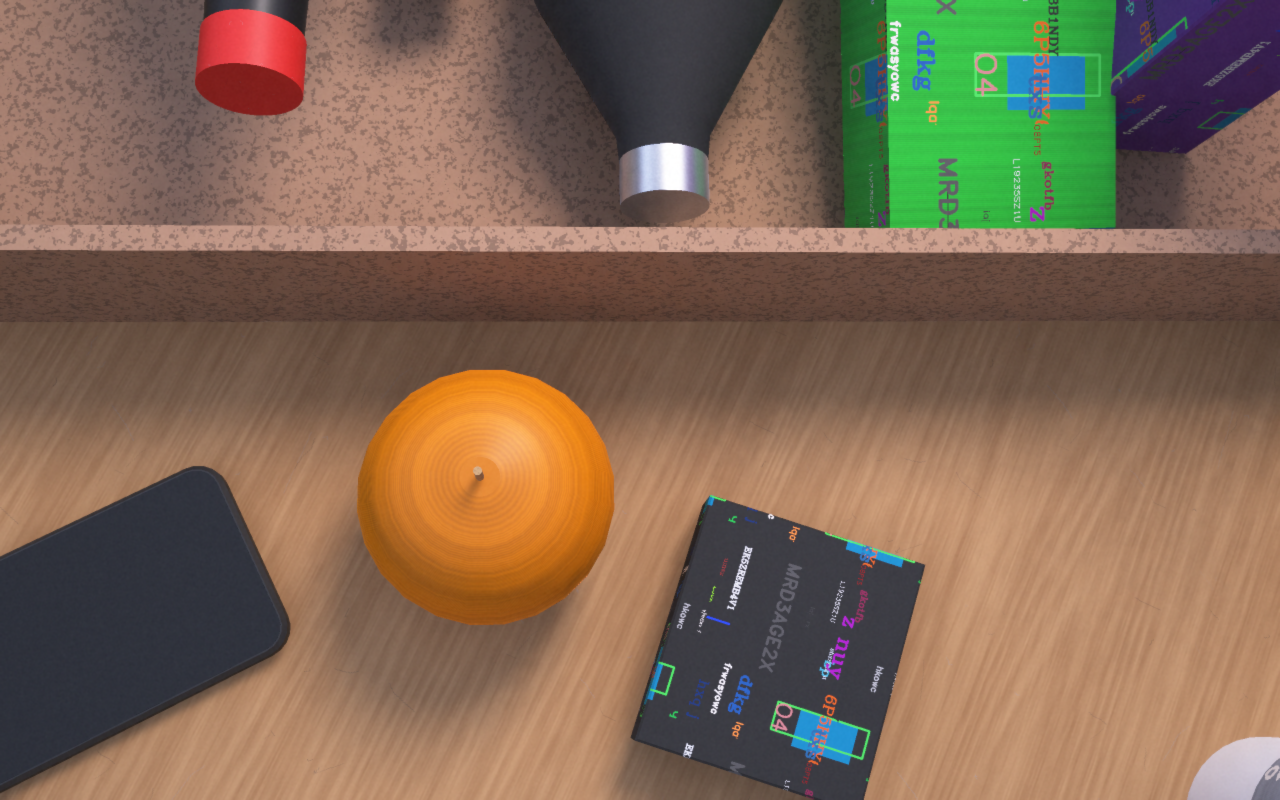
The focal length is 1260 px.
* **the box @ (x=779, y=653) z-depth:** 408 mm.
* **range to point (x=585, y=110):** 473 mm.
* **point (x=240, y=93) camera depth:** 364 mm.
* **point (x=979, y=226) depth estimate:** 425 mm.
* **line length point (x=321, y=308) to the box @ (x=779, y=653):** 195 mm.
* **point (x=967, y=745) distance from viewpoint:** 431 mm.
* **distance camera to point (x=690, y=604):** 410 mm.
